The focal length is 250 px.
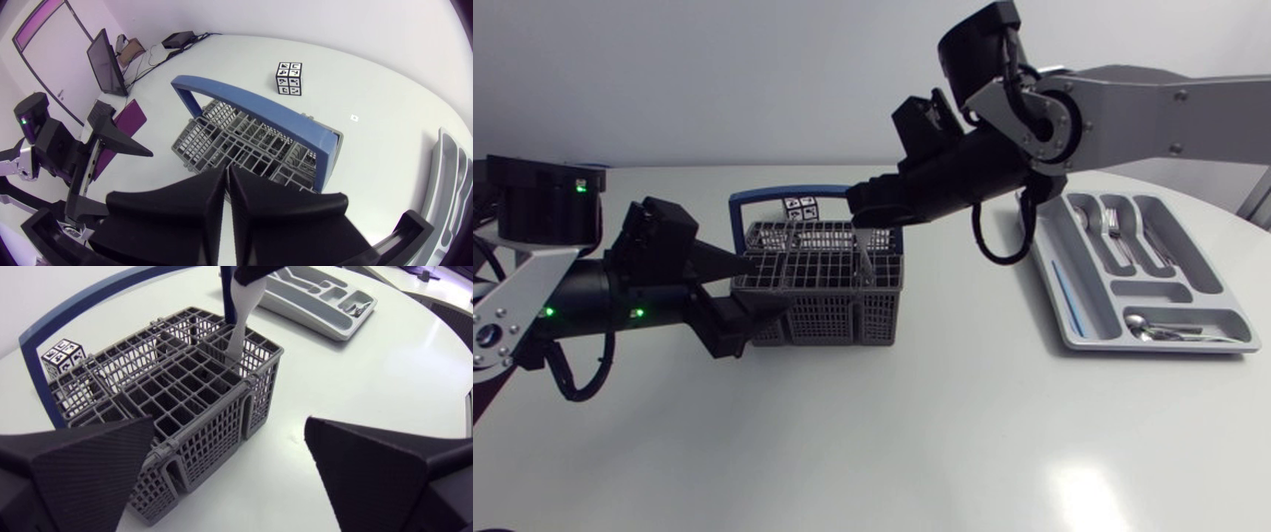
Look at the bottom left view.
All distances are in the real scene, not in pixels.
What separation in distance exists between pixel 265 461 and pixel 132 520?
6.70 inches

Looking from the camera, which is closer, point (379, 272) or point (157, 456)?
point (157, 456)

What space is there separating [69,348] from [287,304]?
432 millimetres

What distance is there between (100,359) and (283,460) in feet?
0.793

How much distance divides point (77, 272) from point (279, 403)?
1.896 ft

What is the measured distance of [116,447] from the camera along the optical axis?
74 mm

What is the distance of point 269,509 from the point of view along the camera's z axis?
0.255 m

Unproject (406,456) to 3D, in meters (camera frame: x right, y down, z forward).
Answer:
(0.041, 0.015, 0.049)

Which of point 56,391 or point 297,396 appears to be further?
point 297,396

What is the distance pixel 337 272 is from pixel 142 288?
71.5 cm

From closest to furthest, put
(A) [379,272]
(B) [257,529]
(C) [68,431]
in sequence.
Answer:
(C) [68,431] → (B) [257,529] → (A) [379,272]

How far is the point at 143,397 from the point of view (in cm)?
21.0

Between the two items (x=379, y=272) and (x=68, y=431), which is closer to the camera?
(x=68, y=431)

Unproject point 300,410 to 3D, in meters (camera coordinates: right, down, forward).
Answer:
(0.093, 0.019, 0.351)

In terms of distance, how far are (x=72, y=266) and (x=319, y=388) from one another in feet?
2.062

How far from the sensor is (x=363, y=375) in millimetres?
408

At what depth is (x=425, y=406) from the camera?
1.162ft

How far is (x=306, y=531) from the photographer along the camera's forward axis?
0.236m

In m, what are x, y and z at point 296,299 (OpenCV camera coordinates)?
(0.147, -0.236, 0.550)

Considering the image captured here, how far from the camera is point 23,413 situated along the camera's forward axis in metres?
0.311

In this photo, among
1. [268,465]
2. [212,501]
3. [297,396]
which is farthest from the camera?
[297,396]

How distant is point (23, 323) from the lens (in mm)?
424

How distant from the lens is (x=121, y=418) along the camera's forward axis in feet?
0.627
